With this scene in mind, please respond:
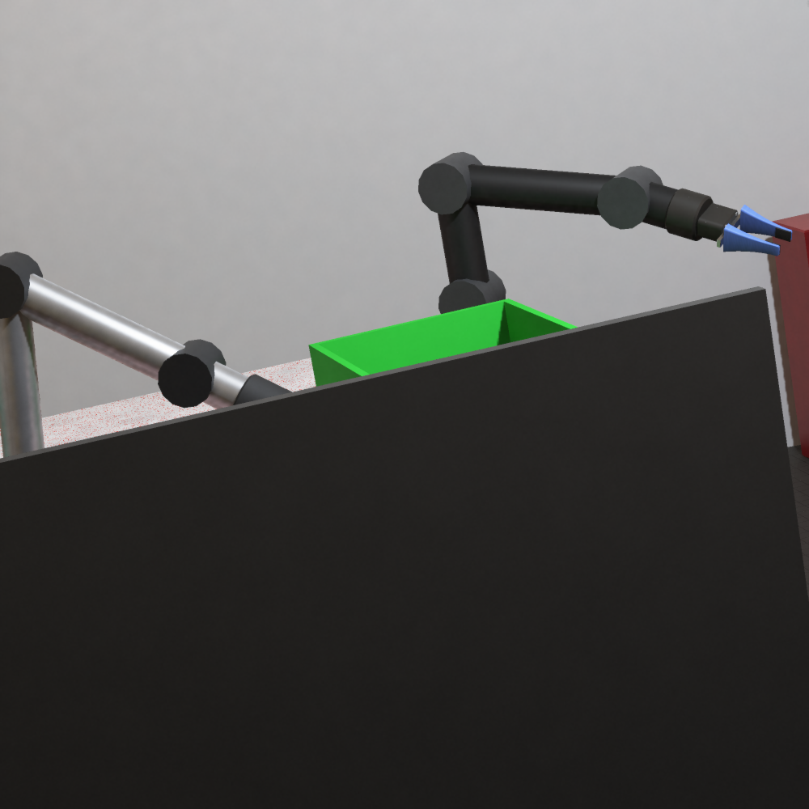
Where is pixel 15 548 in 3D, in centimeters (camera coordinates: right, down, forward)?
(-40.4, 14.9, 266.2)

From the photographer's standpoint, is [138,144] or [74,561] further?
[138,144]

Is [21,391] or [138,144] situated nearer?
[21,391]

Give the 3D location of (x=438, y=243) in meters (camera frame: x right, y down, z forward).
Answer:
(0.076, -0.368, 5.839)

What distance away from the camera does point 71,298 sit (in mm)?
3186

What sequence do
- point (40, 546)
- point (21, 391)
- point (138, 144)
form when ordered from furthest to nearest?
point (138, 144) → point (21, 391) → point (40, 546)

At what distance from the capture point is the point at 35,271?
10.530ft

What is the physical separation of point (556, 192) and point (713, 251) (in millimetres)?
2217

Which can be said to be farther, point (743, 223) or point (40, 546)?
point (743, 223)

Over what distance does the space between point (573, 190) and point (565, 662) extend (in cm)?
103.2

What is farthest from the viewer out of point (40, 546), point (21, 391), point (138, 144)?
point (138, 144)

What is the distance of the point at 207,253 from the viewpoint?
583.2 cm

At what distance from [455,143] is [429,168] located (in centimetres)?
208.0

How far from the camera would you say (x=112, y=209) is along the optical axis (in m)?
5.803

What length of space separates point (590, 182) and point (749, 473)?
0.921 metres

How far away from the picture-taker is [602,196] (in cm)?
367.4

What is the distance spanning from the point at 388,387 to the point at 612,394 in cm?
25.5

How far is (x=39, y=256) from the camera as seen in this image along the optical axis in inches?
229.26

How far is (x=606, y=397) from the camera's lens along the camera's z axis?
2.806m

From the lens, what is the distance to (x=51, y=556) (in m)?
2.674

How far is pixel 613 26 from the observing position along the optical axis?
18.816 ft

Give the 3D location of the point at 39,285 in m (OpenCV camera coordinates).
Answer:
(-0.453, -0.147, 3.181)

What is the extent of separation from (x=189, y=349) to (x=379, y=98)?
2653 mm
